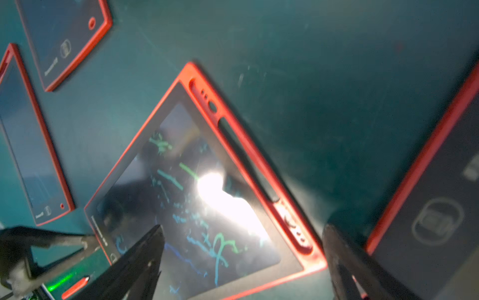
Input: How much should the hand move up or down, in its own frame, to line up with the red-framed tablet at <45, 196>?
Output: down by 0.089 m
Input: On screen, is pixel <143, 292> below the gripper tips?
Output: yes
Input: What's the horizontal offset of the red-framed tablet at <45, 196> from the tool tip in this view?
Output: left by 0.292 m
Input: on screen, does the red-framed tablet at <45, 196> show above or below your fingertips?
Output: above
